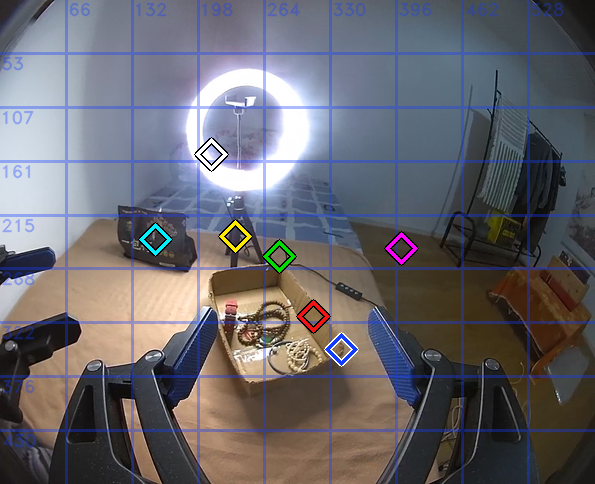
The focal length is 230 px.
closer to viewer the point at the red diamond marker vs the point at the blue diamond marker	point at the blue diamond marker
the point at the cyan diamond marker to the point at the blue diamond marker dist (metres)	0.493
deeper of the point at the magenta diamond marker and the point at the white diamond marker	point at the magenta diamond marker
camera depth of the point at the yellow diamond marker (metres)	0.514
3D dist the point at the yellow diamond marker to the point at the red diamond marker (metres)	0.249
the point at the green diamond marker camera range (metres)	0.659
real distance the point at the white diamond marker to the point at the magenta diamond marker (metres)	1.561
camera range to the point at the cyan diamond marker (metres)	0.505
